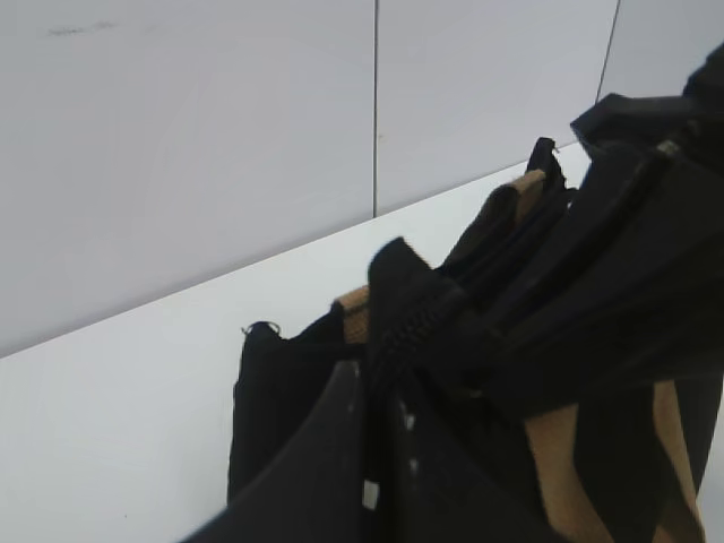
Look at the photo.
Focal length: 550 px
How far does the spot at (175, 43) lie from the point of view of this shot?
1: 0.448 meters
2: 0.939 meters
1

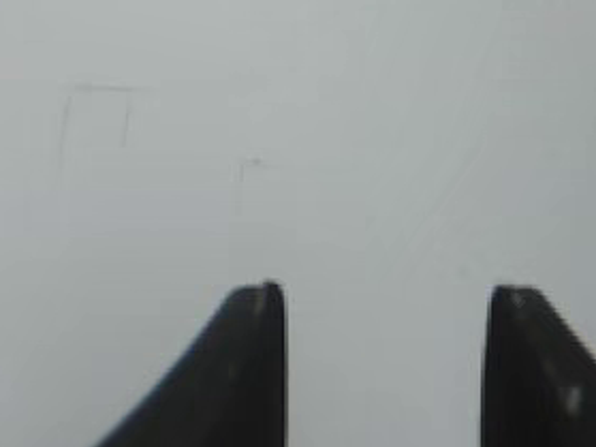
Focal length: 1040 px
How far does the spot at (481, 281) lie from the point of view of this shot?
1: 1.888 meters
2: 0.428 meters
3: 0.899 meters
2

